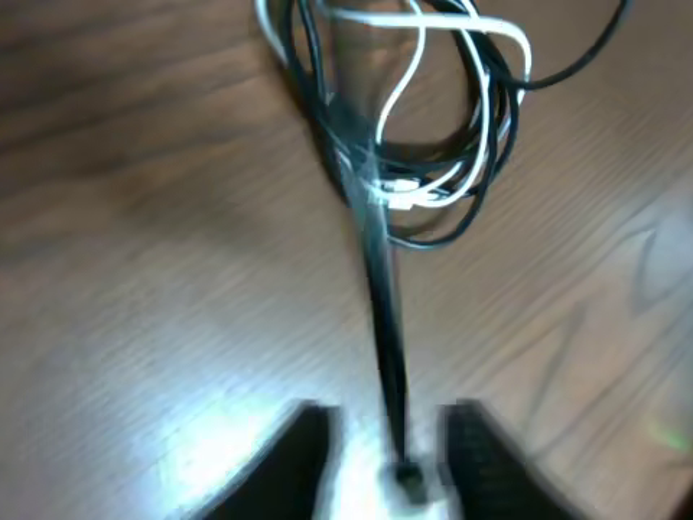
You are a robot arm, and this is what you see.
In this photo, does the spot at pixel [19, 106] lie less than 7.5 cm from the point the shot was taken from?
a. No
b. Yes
a.
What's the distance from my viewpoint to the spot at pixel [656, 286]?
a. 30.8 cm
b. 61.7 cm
a.
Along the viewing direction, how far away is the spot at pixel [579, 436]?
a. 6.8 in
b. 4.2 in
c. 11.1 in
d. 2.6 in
c.
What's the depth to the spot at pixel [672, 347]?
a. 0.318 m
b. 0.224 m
a.
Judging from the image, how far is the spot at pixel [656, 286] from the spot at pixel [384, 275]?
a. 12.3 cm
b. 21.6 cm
b.
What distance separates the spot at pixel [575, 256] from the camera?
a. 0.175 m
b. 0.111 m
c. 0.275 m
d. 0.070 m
c.
